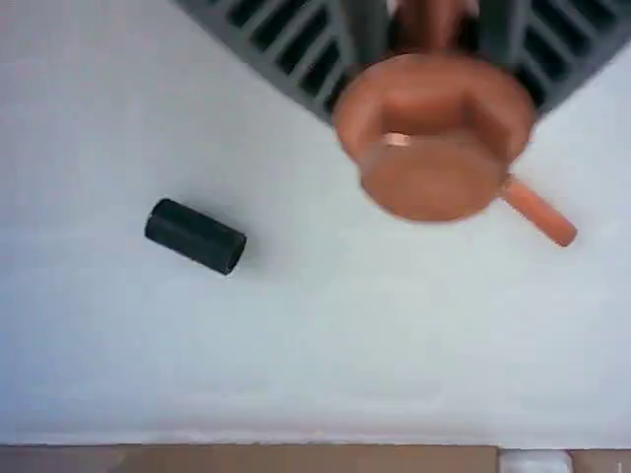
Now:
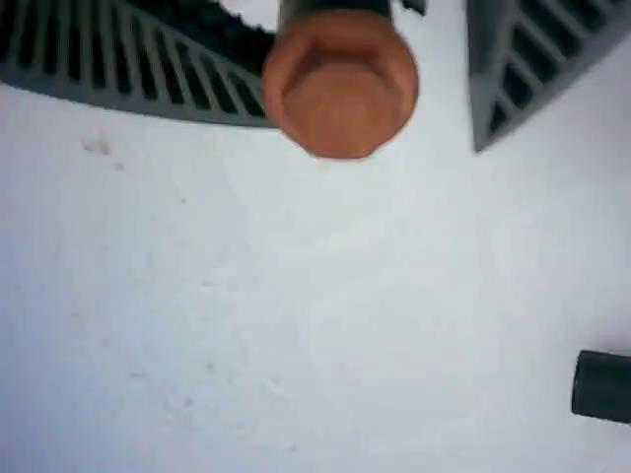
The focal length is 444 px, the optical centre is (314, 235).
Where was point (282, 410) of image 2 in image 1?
[400, 420]
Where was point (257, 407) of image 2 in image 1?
[384, 411]
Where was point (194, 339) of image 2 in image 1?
[356, 346]
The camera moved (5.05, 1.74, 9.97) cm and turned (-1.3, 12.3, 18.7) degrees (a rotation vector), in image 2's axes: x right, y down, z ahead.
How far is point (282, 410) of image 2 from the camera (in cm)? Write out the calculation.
Match in image 1: (400, 420)
Lens distortion: small
With the camera's turn undone = (400, 420) rotated by (1.3, -12.3, -18.7) degrees = (356, 382)
Disparity in x = 356 - 282 = 74 px
Pixels from centre = 356 - 314 = 42 px
Depth = (focal length * move right - pixels from centre * move ahead) / disparity = (444 * 5.05 - 42 * 9.97) / 74 = (2242.2 - 418.74) / 74 = 1823.46 / 74 = 24.6 cm
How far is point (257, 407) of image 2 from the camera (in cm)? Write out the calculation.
Match in image 1: (384, 411)
Lens distortion: small
With the camera's turn undone = (384, 411) rotated by (1.3, -12.3, -18.7) degrees = (339, 380)
Disparity in x = 339 - 257 = 82 px
Pixels from centre = 339 - 314 = 25 px
Depth = (focal length * move right - pixels from centre * move ahead) / disparity = (444 * 5.05 - 25 * 9.97) / 82 = (2242.2 - 249.25) / 82 = 1992.95 / 82 = 24.3 cm
